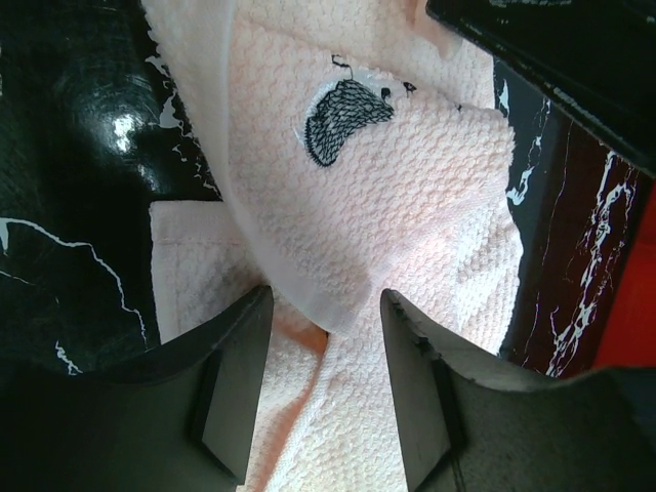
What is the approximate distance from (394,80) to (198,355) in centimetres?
10.6

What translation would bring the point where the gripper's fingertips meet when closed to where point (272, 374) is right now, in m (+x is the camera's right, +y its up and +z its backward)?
(-0.020, -0.028, -0.003)

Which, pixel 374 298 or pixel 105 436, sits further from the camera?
pixel 374 298

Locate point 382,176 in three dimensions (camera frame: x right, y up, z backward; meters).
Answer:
(0.019, 0.026, -0.141)

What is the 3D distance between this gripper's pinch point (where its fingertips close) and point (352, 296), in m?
0.011

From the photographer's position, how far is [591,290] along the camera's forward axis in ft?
1.132

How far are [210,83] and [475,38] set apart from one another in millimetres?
77

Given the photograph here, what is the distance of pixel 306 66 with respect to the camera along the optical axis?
0.387ft

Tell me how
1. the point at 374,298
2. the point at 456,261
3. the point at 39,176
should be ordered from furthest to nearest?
the point at 456,261 → the point at 374,298 → the point at 39,176

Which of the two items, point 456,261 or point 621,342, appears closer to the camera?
point 456,261

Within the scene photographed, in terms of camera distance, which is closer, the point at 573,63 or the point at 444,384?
the point at 444,384

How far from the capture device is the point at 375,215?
0.476 feet

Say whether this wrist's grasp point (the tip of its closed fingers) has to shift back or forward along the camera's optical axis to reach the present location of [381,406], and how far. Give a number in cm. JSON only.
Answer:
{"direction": "forward", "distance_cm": 2.7}

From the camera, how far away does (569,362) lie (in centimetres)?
37.3

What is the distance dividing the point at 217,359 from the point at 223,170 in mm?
58

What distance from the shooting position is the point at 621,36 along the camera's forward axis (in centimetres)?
9.5

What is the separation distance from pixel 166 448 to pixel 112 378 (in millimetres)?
14

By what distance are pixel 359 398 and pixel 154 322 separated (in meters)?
0.089

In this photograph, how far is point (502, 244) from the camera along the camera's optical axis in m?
0.216

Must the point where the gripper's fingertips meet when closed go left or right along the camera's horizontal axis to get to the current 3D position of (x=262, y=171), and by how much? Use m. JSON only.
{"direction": "left", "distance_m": 0.019}

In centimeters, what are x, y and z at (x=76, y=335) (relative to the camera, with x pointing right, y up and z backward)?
(-7.7, -2.6, -12.0)

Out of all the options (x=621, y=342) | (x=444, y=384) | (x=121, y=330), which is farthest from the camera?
(x=621, y=342)

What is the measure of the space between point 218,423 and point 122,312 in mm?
61

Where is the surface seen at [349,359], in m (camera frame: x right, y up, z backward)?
(0.008, -0.045, -0.166)

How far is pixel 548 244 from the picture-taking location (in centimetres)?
27.2

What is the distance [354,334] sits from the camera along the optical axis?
164mm

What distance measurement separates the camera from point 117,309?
125 millimetres
